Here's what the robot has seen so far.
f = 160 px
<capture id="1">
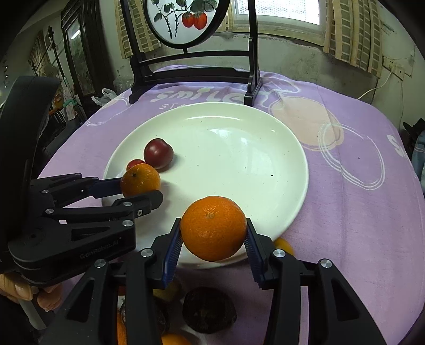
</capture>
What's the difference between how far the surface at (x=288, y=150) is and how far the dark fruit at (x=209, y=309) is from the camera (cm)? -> 9.4
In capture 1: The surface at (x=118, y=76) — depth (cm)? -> 111.7
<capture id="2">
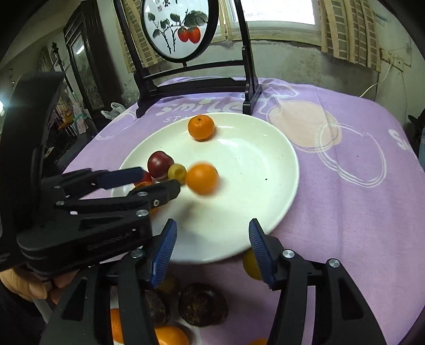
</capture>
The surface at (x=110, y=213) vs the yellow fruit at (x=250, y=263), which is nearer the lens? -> surface at (x=110, y=213)
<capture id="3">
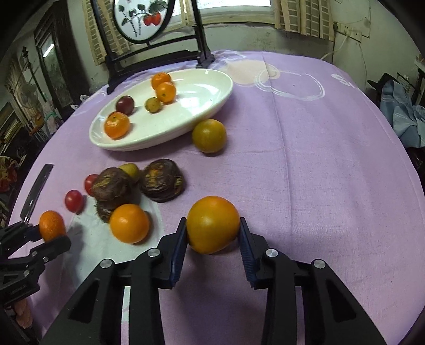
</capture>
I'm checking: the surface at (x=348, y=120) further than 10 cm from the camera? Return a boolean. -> true
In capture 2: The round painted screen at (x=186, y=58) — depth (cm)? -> 32.1
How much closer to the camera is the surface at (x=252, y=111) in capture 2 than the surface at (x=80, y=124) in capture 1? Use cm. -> 101.8
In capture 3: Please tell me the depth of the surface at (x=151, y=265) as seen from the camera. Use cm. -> 6.6
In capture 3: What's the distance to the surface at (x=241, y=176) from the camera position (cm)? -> 16.0
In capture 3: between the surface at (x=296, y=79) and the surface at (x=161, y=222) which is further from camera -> surface at (x=296, y=79)
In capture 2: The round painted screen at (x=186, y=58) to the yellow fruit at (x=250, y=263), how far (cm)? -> 43.6
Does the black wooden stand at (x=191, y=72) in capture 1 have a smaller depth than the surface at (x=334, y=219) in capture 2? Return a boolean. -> false
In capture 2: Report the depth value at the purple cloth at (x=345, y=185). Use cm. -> 16.5
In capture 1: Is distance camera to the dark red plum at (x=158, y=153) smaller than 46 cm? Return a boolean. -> true
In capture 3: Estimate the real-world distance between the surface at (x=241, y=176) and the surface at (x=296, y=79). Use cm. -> 27.6
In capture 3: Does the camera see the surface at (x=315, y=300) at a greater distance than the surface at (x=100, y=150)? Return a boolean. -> false
